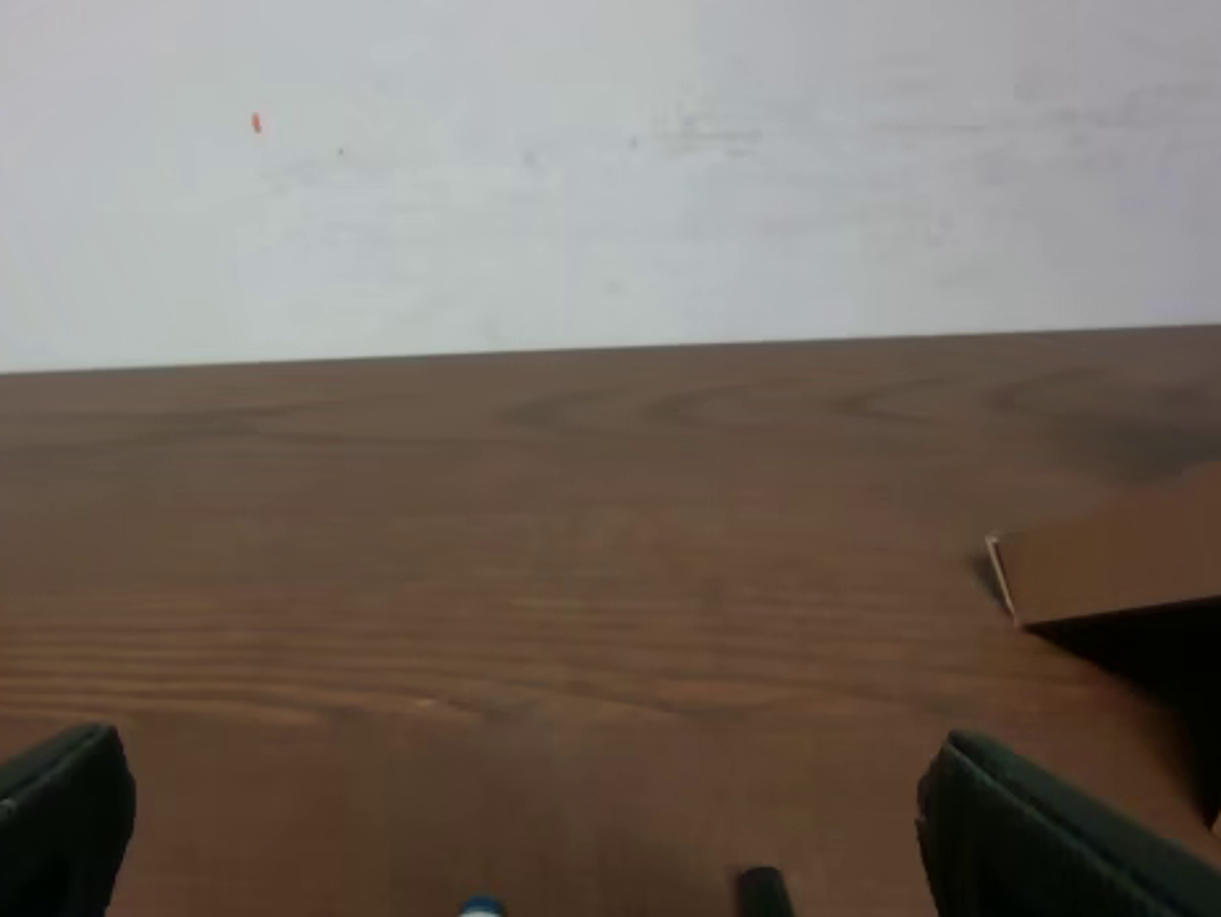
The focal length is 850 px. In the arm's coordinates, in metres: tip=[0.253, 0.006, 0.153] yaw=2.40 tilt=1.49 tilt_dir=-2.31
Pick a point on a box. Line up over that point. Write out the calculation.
Box: pixel (1177, 585)
Where the gripper would land: below the picture
Gap right in the picture ≈ 0.203 m
Gap up in the picture ≈ 0.147 m
Picture right, in the arm's axes = (cos(yaw), sin(yaw)) = (cos(2.40), sin(2.40)) = (-0.737, 0.675)
Picture up, in the arm's axes = (-sin(yaw), cos(yaw)) = (-0.675, -0.737)
Move = gap right × picture right + gap up × picture up = 0.203 × (-0.737, 0.675) + 0.147 × (-0.675, -0.737) = (-0.249, 0.029) m
Goal = tip + move = (0.253, 0.006) + (-0.249, 0.029) = (0.004, 0.035) m
Length of the move = √((-0.249)² + 0.029²) = 0.251 m
Lined up before moving (within 0.02 m)? 0.251 ≥ 0.02, so no
